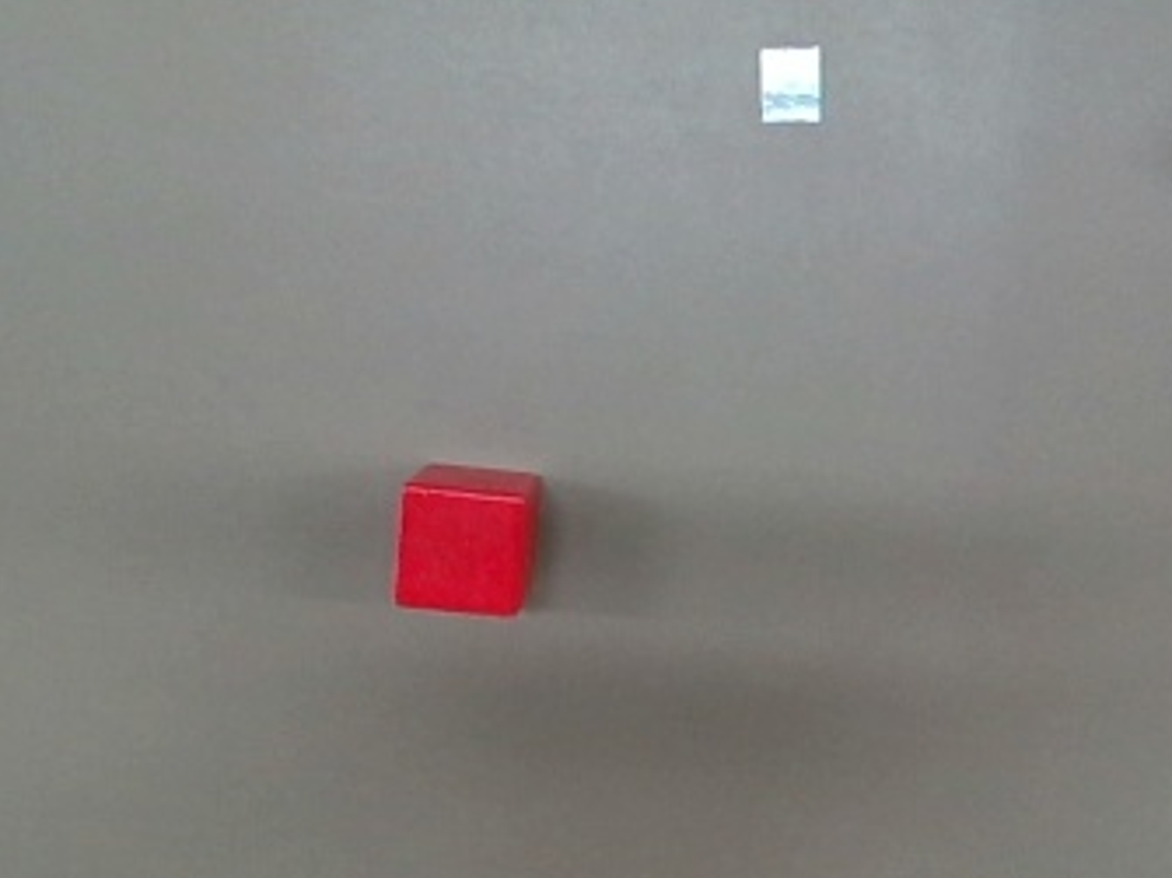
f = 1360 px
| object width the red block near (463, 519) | 5.3 centimeters |
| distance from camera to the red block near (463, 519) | 52.6 centimeters |
